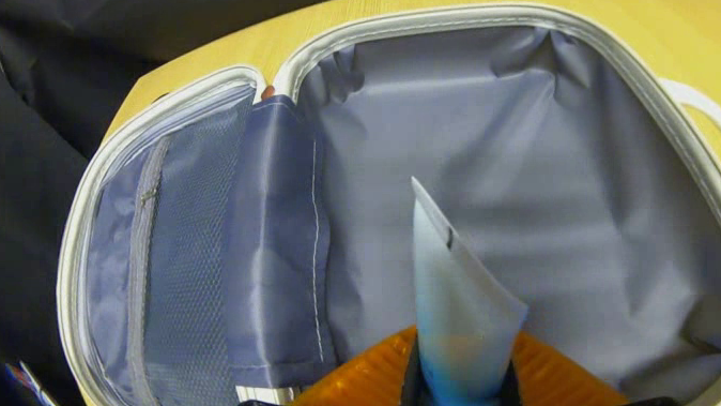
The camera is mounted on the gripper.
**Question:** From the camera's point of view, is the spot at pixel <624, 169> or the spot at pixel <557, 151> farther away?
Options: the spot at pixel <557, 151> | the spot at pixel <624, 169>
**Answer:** the spot at pixel <557, 151>

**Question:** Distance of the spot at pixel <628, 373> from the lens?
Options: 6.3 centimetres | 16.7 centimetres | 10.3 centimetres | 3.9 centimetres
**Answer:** 10.3 centimetres

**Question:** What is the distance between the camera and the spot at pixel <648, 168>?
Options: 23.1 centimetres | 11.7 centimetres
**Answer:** 11.7 centimetres

